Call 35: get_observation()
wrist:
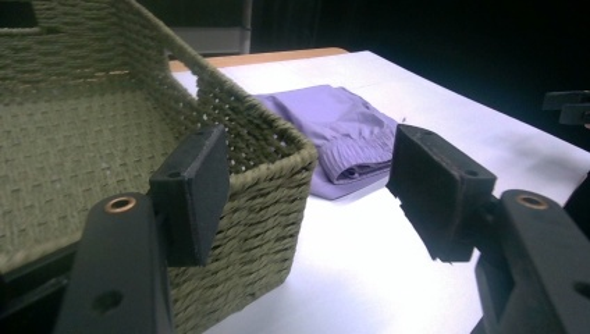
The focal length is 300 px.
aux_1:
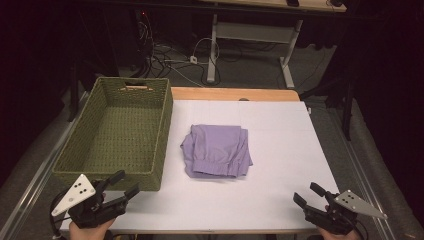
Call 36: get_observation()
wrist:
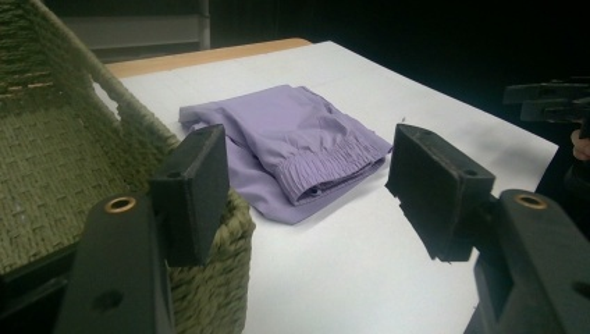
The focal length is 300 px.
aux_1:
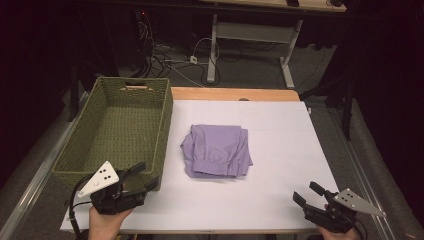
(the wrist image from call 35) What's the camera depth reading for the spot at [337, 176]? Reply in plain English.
30 centimeters from the camera.
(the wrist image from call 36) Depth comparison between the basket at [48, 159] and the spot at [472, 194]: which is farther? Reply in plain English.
That would be the basket at [48, 159].
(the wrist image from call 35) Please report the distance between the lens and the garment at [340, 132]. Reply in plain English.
Roughly 35 centimeters from the viewpoint.
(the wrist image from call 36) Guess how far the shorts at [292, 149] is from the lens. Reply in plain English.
29 centimeters.
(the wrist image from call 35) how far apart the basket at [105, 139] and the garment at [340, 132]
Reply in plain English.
My estimate is 25 centimeters.
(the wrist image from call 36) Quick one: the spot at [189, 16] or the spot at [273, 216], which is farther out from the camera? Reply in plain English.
The spot at [189, 16].
